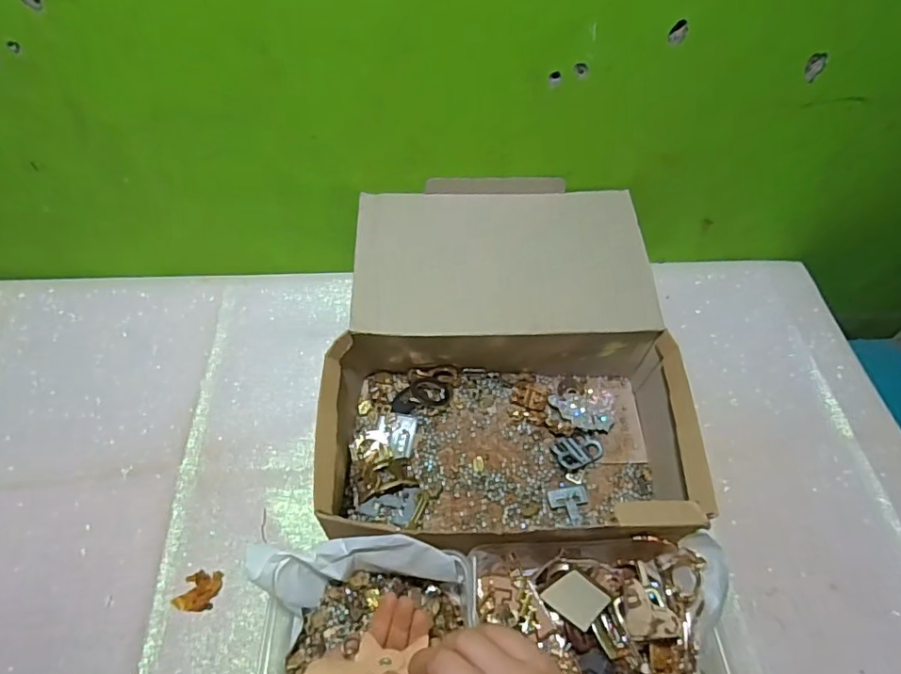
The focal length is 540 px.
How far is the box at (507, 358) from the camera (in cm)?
57.1
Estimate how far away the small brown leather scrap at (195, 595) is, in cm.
49.2
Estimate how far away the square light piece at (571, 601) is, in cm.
43.6
